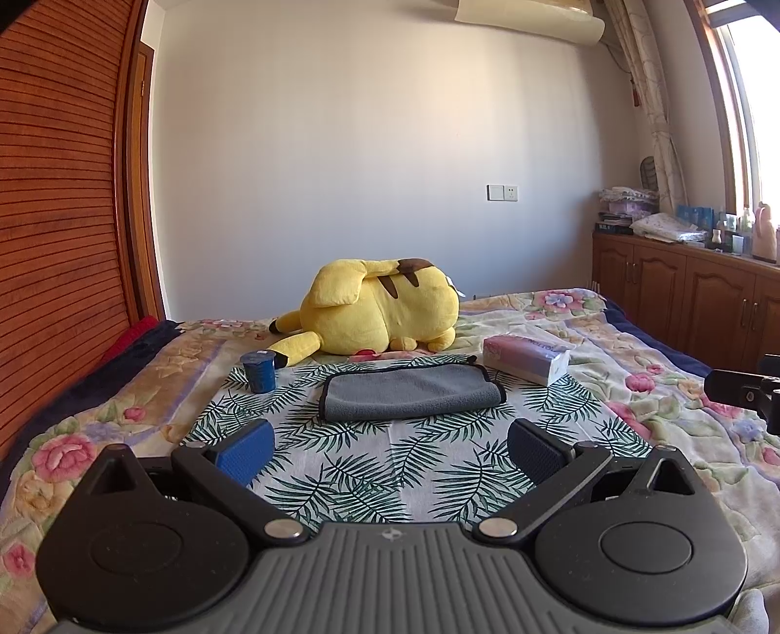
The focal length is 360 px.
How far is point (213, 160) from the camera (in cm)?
159.4
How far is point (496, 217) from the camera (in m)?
1.805
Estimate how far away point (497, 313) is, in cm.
110.3
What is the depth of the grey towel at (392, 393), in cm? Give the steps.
True size ~ 29.0 cm
Edges: (320, 400), (499, 384)
Size in pixels = sqrt((499 - 320)**2 + (400 - 384)**2) = 180 px
Depth = focal length * true size / size in pixels = 360 * 29.0 / 180 = 58.0 cm
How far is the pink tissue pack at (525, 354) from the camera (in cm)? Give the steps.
True size ~ 7.8 cm
Edges: (522, 378), (528, 337)
Size in pixels = sqrt((528 - 522)**2 + (378 - 337)**2) = 41 px
Depth = focal length * true size / size in pixels = 360 * 7.8 / 41 = 68.5 cm
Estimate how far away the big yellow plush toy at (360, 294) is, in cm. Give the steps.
True size ~ 21.5 cm
Edges: (357, 260), (366, 349)
Size in pixels = sqrt((366 - 357)**2 + (349 - 260)**2) = 89 px
Depth = focal length * true size / size in pixels = 360 * 21.5 / 89 = 87.0 cm
